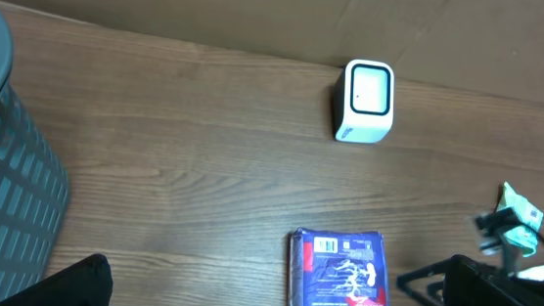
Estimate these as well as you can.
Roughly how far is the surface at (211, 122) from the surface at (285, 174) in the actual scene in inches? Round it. Around 6 inches
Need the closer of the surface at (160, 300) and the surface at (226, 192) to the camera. The surface at (160, 300)
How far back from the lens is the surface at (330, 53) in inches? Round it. Around 24 inches
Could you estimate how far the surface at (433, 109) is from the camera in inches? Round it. Around 25 inches
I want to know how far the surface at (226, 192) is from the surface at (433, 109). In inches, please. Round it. Around 18 inches
